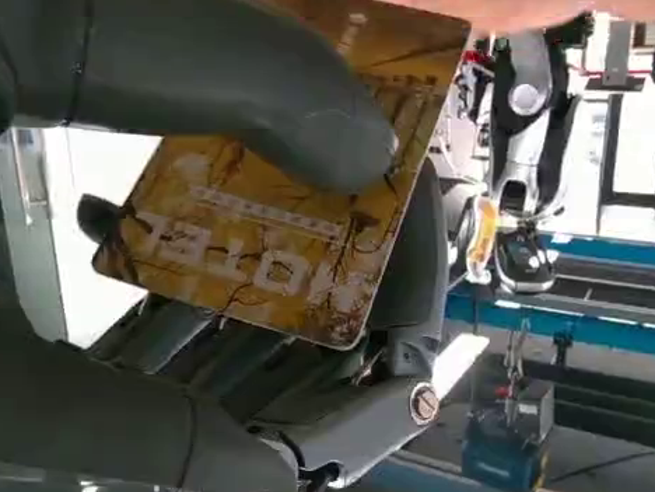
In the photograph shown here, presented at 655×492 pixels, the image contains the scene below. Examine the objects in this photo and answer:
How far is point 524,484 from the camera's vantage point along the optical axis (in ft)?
6.666

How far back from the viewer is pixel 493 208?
193.7 centimetres

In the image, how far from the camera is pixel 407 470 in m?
2.451

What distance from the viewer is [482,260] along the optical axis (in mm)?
2032

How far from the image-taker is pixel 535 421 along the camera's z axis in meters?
2.036
